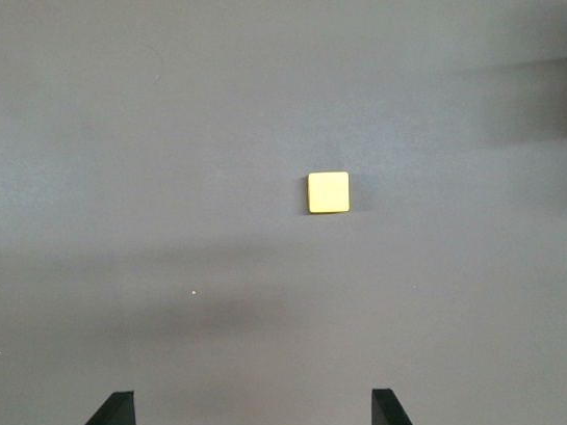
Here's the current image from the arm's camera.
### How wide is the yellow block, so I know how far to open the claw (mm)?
~50 mm

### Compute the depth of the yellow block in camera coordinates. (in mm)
~503 mm

